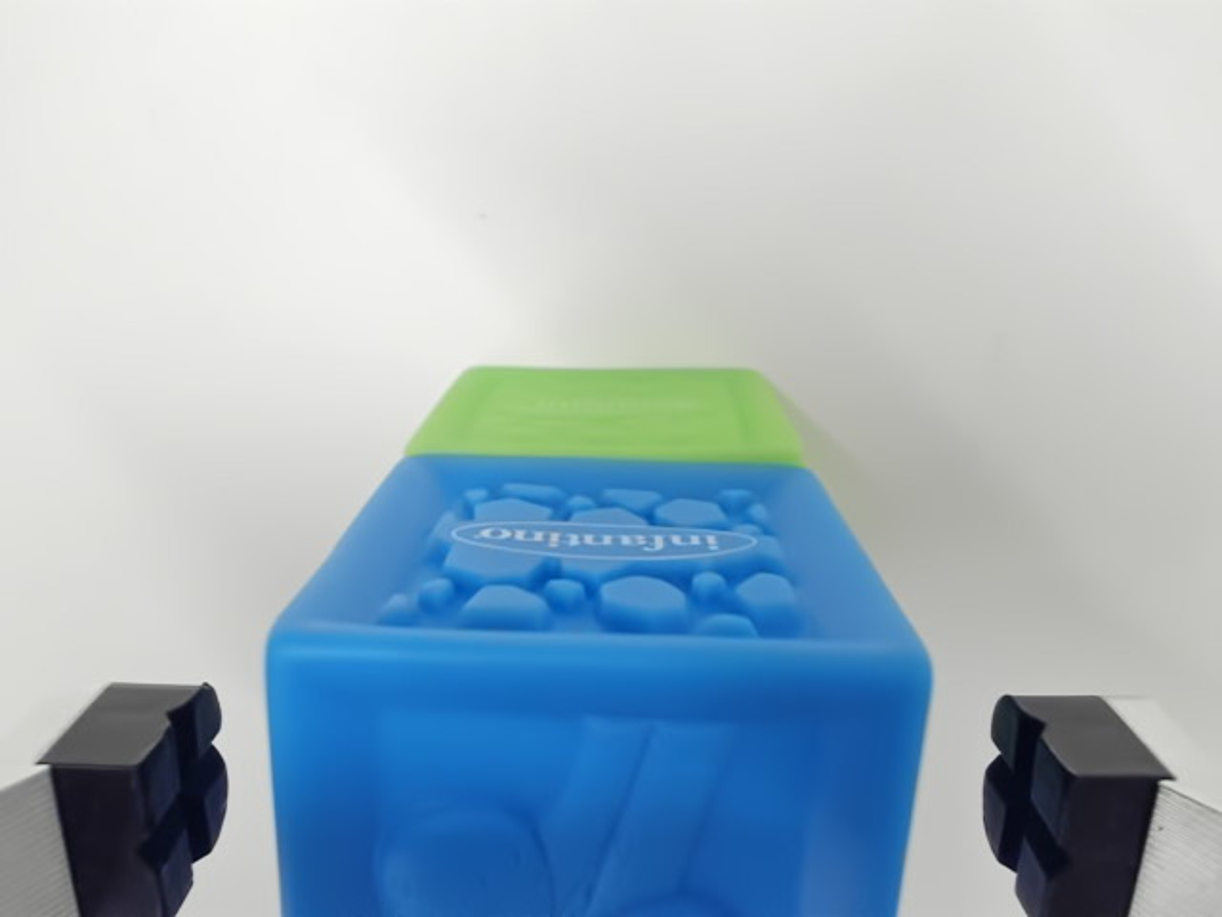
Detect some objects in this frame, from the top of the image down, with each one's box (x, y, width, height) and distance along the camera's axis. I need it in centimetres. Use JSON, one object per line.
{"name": "green toy block", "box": [407, 367, 397, 99], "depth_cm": 14.6}
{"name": "blue toy block", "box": [267, 455, 663, 462], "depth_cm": 7.8}

